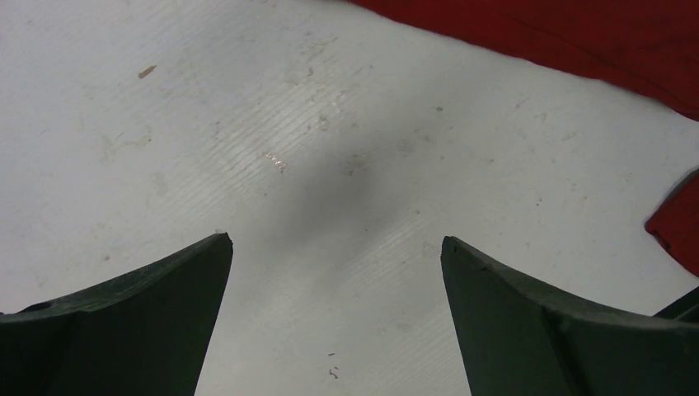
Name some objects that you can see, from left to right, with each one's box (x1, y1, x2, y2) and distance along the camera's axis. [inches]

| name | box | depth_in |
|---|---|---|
| red cloth | [352, 0, 699, 120] | 8.9 |
| red cloth | [645, 172, 699, 276] | 9.7 |

